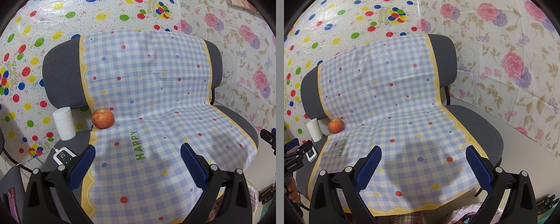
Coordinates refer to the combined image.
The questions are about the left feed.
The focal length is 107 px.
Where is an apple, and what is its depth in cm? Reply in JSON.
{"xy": [103, 119], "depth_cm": 34.8}
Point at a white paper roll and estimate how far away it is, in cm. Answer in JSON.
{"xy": [64, 123], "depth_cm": 29.6}
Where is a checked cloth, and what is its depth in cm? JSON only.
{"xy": [147, 96], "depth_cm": 40.4}
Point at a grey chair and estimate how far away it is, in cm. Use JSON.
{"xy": [63, 69], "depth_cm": 28.6}
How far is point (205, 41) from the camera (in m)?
0.36
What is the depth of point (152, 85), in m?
0.39
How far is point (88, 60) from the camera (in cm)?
30.0
